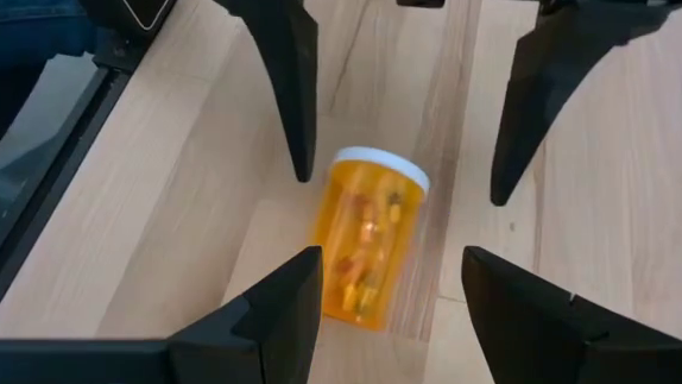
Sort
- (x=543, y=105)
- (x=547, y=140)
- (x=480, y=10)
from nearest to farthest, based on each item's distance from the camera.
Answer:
1. (x=543, y=105)
2. (x=547, y=140)
3. (x=480, y=10)

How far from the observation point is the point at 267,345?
0.200 ft

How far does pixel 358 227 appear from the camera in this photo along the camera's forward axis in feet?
0.479

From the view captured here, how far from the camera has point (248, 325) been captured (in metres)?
0.063

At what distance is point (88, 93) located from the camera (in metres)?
0.211

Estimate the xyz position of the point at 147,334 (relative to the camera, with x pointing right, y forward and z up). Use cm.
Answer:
(-8.2, 16.5, -6.1)

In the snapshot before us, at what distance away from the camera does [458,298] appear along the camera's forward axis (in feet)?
0.574

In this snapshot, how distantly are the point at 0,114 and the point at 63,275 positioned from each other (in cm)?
60.2

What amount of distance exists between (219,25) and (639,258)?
26.2cm

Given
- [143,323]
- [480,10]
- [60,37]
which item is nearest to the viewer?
[143,323]

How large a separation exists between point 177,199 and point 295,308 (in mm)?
135

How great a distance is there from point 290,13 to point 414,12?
0.136 metres

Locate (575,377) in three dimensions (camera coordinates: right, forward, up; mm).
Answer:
(37, 58, -29)

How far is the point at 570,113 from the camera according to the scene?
217 millimetres

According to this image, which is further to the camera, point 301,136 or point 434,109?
point 434,109

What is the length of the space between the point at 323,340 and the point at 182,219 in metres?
0.087

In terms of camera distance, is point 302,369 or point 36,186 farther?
point 36,186

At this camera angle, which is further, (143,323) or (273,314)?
(143,323)

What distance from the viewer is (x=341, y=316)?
13.7 centimetres

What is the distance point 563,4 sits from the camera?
129 mm

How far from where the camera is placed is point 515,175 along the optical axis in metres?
0.146

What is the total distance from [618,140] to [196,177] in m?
0.230

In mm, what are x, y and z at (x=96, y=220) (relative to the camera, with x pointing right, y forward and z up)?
(-114, 183, -13)
